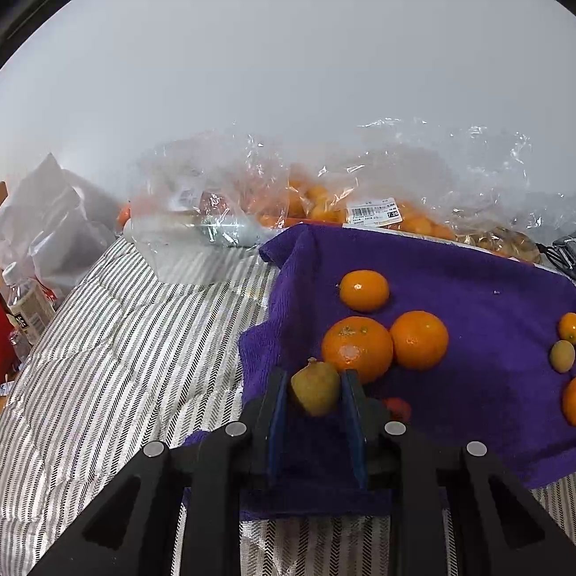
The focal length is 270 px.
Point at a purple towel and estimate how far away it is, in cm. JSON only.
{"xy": [473, 284], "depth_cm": 23.5}
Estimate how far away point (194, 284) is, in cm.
22.3
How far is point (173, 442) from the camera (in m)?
0.124
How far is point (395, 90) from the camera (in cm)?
25.7
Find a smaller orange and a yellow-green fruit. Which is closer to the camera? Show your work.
Smaller orange: at (363, 290), depth ≈ 18.7 cm
Yellow-green fruit: at (315, 388), depth ≈ 10.7 cm
Depths: 10.7 < 18.7
Answer: yellow-green fruit
